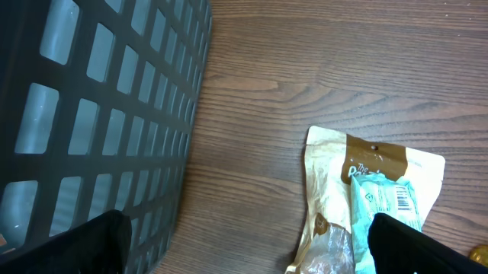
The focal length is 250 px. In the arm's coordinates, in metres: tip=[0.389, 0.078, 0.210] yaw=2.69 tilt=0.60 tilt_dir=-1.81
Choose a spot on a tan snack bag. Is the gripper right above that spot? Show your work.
Tan snack bag: at (343, 156)
Where the gripper would land: (268, 186)
Offset right in the picture: about 0.084 m
Offset up in the picture: about 0.036 m
Picture right, in the arm's axes = (cos(yaw), sin(yaw)) = (cos(2.69), sin(2.69)) = (-0.900, 0.436)
Picture up, in the arm's axes = (-sin(yaw), cos(yaw)) = (-0.436, -0.900)
Move = offset right * picture right + offset up * picture up = 0.084 * (-0.900, 0.436) + 0.036 * (-0.436, -0.900) = (-0.091, 0.004) m
Target = tip + move = (0.389, 0.078) + (-0.091, 0.004) = (0.298, 0.082) m
Distance to move = sqrt((-0.091)^2 + 0.004^2) = 0.091 m
Lined up (within 0.02 m)? 0.091 >= 0.02, so no
